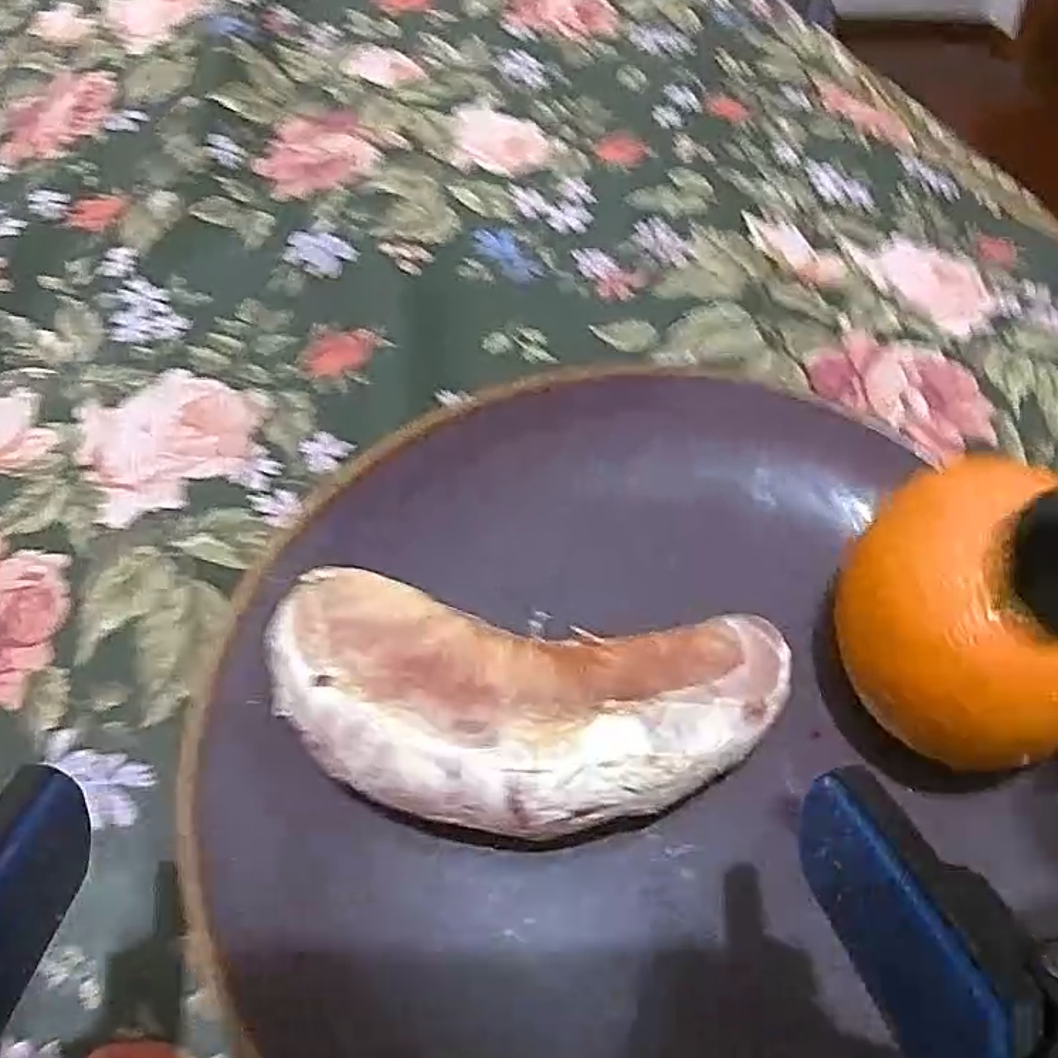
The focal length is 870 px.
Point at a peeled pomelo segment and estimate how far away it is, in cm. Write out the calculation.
Position in the image: (528, 733)
Edge pixels: (270, 684), (758, 742)
Size in pixels = √((758 - 270)² + (742 - 684)²) = 491 px
Actual size ≈ 9.0 cm
Distance = focal length · actual size / size in pixels = 870 · 9.0 / 491 = 15.9 cm
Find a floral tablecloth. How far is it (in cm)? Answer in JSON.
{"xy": [162, 319], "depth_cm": 25.9}
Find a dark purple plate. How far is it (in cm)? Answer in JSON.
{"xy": [589, 1045], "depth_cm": 13.4}
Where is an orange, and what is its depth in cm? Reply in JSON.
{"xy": [956, 633], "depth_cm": 13.5}
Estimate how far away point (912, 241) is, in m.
0.280
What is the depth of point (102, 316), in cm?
25.8
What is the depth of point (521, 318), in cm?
25.6
